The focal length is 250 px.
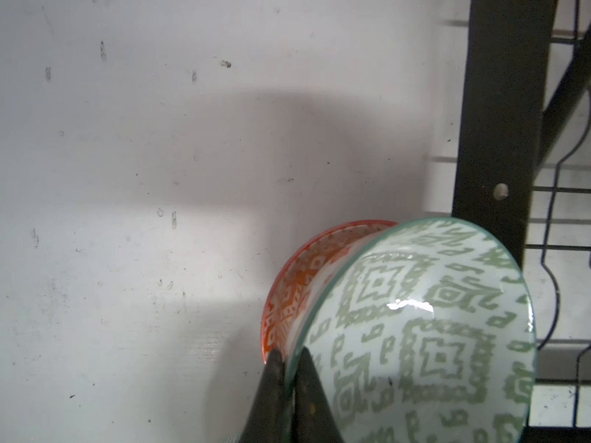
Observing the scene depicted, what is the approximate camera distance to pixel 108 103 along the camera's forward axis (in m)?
0.166

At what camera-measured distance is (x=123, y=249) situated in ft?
0.577

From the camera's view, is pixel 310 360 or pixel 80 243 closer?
pixel 310 360

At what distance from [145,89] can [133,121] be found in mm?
22

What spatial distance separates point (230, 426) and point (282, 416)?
0.551 feet

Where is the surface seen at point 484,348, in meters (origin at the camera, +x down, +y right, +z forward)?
(0.059, 0.094, 0.128)

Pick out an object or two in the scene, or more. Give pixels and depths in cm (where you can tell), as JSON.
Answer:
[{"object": "grey-green geometric ceramic bowl", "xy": [426, 337], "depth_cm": 13.5}, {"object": "orange-patterned ceramic bowl", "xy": [294, 292]}]

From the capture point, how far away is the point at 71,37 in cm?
16.1

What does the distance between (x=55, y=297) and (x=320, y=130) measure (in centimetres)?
22.2

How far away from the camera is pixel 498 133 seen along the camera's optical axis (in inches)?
5.02

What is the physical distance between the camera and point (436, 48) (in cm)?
17.8

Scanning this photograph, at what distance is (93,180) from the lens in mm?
170

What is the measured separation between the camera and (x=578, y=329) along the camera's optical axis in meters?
0.200

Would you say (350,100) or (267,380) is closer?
(267,380)

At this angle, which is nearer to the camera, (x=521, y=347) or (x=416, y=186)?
(x=521, y=347)

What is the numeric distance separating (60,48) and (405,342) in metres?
0.277

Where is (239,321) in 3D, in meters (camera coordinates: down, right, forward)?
(0.070, -0.042, 0.187)

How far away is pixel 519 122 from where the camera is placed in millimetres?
121
